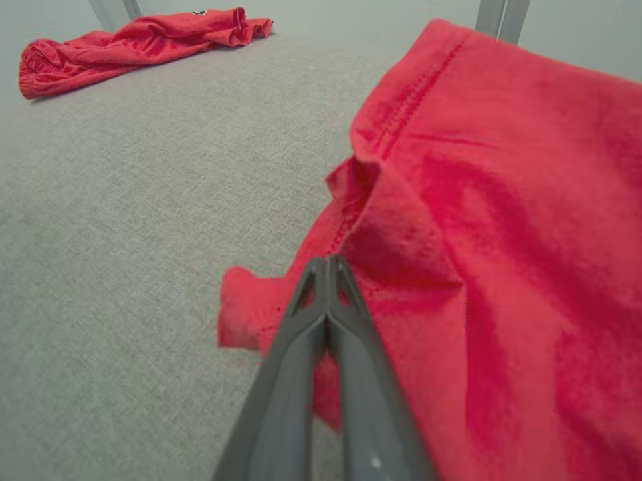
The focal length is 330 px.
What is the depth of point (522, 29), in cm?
51.5
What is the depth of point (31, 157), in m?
0.265
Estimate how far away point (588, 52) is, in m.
0.484
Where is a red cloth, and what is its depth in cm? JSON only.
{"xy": [65, 65], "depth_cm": 36.6}
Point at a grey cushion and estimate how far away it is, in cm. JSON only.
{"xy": [75, 222], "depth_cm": 20.2}
